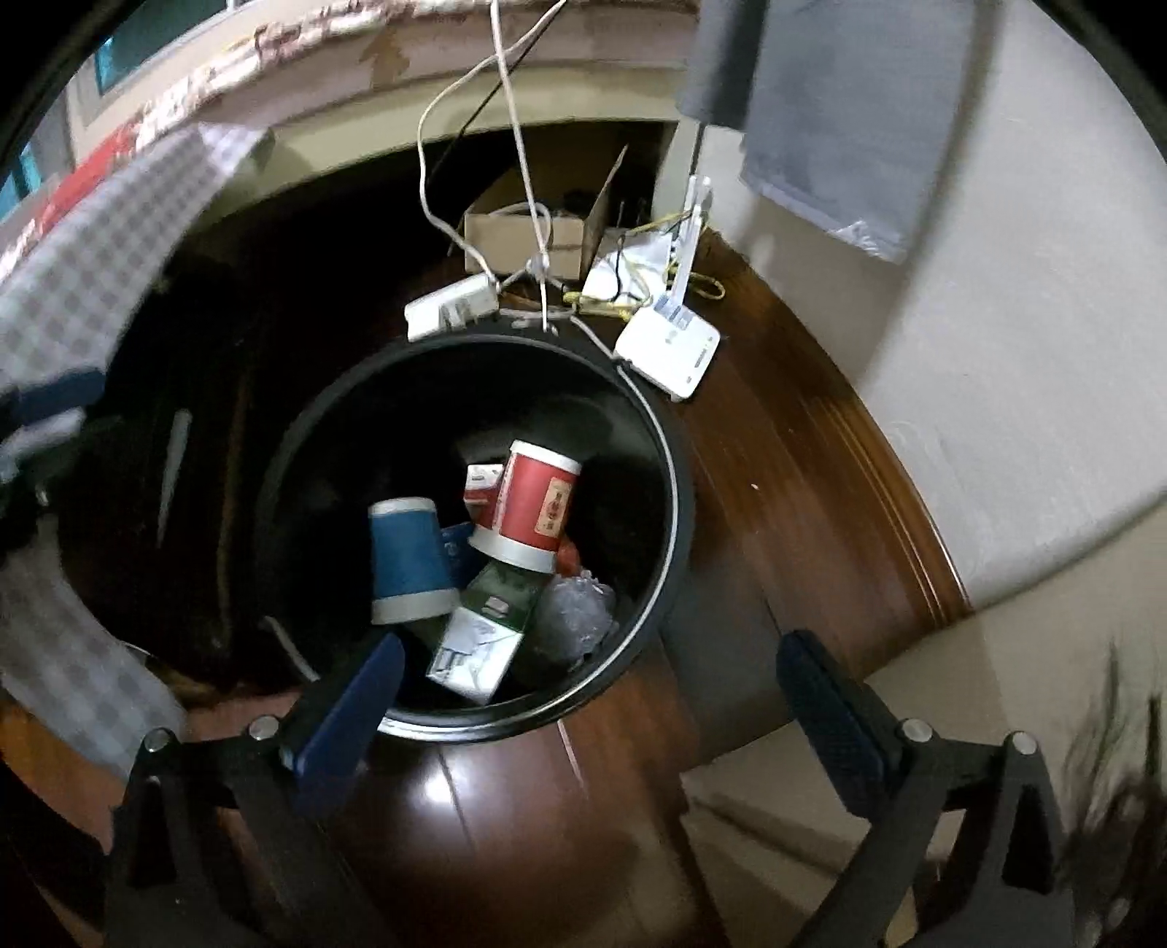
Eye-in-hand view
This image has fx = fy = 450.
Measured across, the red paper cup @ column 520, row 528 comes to 5.1 cm.
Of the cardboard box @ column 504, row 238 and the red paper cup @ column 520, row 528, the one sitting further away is the cardboard box.
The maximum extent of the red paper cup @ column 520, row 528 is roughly 8.3 cm.
